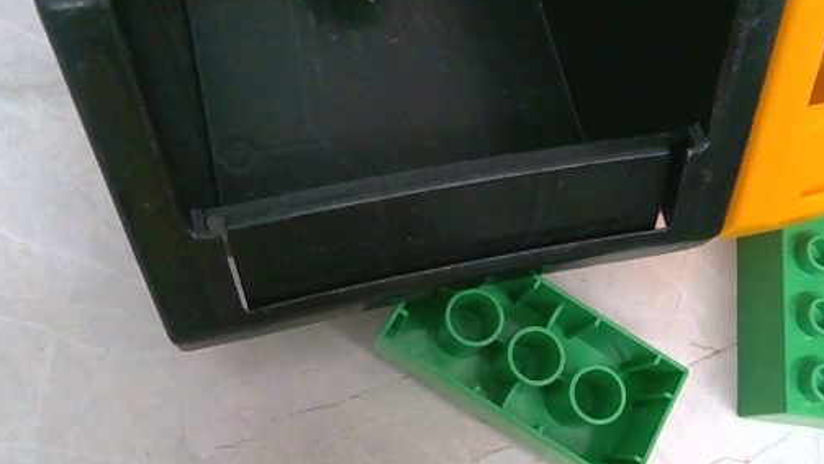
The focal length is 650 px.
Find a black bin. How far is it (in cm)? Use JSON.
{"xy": [520, 94], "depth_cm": 17.7}
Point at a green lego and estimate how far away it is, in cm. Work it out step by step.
Location: (515, 351)
Edges: (498, 424), (574, 300)
Size in the image = √((574 - 498)² + (424 - 300)²) = 145 px
True size ≈ 3.3 cm
Distance = focal length · true size / size in the image = 650 · 3.3 / 145 = 14.8 cm
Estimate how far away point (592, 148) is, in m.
0.13
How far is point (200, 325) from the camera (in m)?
0.12
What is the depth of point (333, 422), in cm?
15.3
